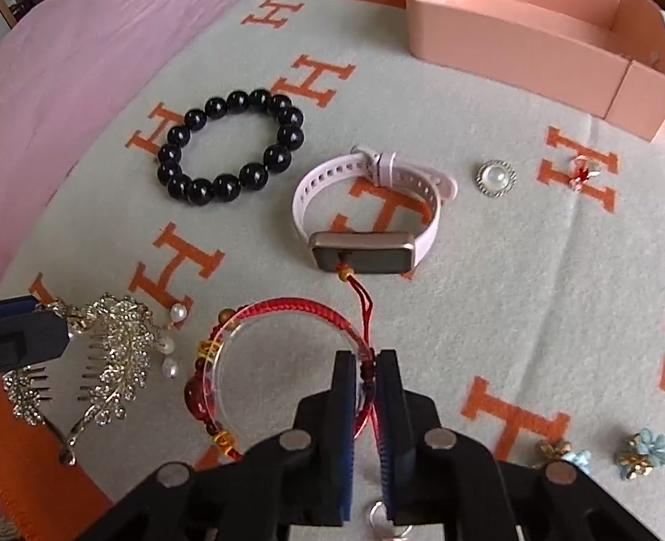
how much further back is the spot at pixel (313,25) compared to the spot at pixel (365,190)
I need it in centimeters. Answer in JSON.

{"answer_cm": 7.5}

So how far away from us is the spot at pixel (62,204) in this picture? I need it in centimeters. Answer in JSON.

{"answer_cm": 23.6}

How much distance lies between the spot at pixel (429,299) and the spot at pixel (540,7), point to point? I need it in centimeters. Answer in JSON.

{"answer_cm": 27.6}

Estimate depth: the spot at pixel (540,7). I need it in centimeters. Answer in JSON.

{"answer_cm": 24.1}

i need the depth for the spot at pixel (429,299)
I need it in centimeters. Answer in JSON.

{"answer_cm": 16.4}

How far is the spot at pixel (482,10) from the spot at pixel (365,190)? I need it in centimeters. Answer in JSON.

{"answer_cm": 20.1}

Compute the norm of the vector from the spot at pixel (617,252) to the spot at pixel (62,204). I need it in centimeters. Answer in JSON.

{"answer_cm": 34.7}

